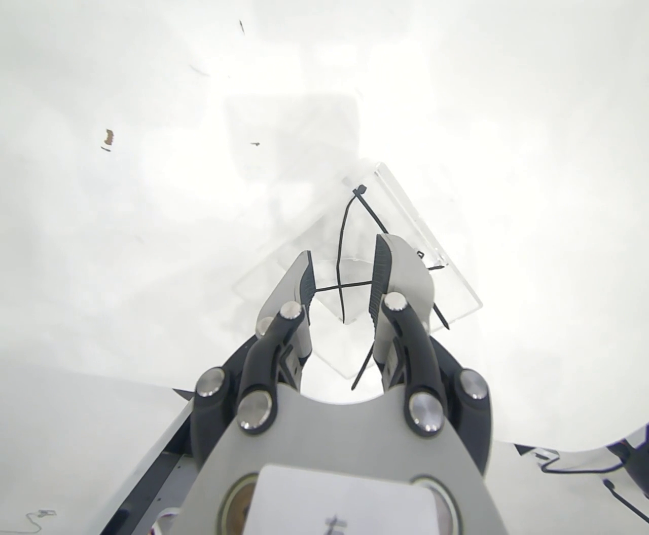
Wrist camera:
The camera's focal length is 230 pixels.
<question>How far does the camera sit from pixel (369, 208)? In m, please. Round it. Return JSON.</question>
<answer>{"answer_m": 0.14}</answer>
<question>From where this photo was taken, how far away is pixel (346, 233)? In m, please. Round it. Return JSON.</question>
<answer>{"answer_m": 0.15}</answer>
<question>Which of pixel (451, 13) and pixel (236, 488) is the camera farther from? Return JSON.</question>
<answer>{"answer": "pixel (451, 13)"}</answer>
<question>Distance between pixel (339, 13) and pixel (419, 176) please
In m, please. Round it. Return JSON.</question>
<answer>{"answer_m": 0.08}</answer>
